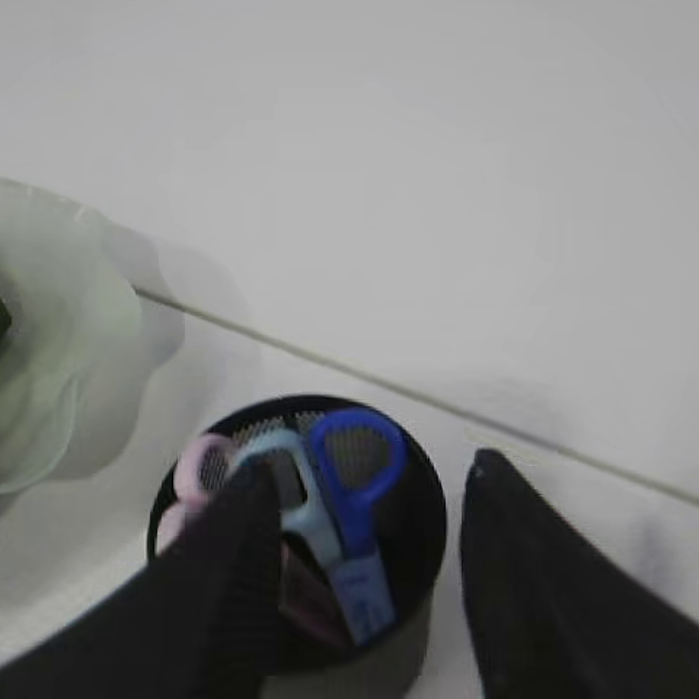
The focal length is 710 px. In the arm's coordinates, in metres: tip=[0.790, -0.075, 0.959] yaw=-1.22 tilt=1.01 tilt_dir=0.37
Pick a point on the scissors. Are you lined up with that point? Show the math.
Scissors: pixel (344, 501)
Spot straight below the gripper: (373, 595)
Gap right in the image ~ -0.008 m
Gap up in the image ~ 0.023 m
Image right, in the arm's axes = (cos(yaw), sin(yaw)) = (cos(-1.22), sin(-1.22)) = (0.344, -0.939)
Image up, in the arm's axes = (-sin(yaw), cos(yaw)) = (0.939, 0.344)
Move = gap right * image right + gap up * image up = -0.008 * (0.344, -0.939) + 0.023 * (0.939, 0.344) = (0.019, 0.015) m
Target = tip + move = (0.790, -0.075) + (0.019, 0.015) = (0.809, -0.060) m
Distance to move = sqrt(0.019**2 + 0.015**2) = 0.024 m
Lined up (within 0.02 m)? 0.024 >= 0.02, so no
